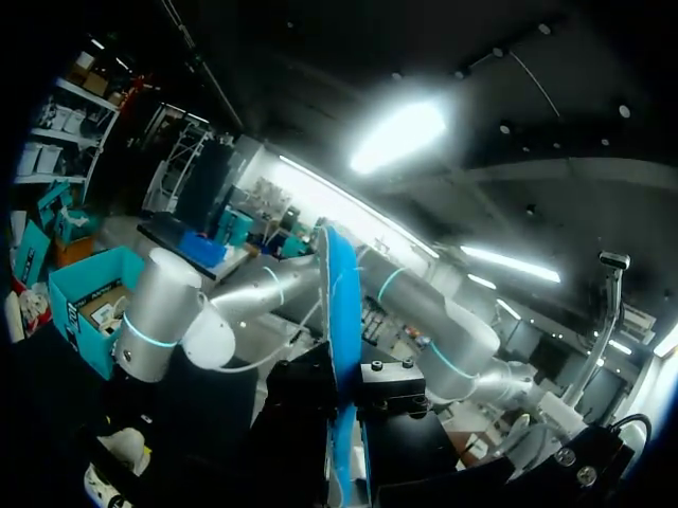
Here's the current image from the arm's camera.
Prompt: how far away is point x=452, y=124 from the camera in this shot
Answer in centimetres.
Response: Approximately 203.8 centimetres.

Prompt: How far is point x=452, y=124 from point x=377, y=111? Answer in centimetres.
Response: Roughly 105.2 centimetres.

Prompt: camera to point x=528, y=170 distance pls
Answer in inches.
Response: Roughly 62.1 inches from the viewpoint.

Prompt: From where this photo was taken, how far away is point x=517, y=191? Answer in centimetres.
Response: The depth is 247.1 centimetres.

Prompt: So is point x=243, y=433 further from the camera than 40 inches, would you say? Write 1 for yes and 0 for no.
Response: 0

